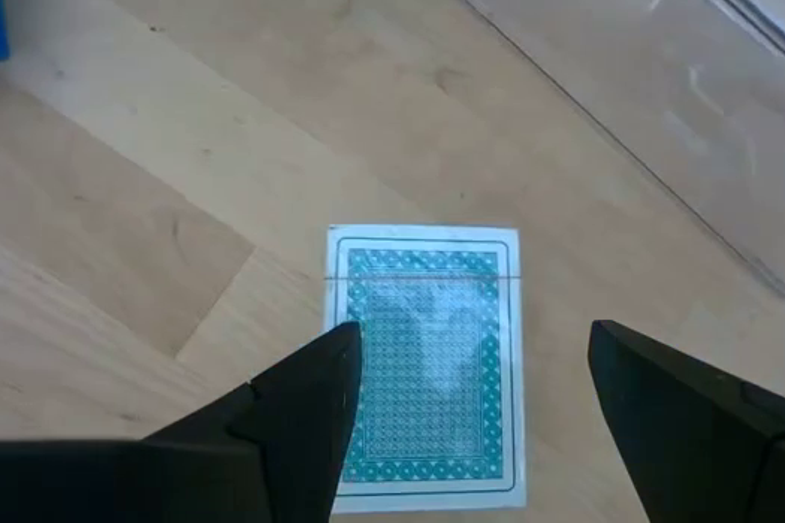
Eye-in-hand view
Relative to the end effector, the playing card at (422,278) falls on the left.
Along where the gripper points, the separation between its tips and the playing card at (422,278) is 6.7 cm.
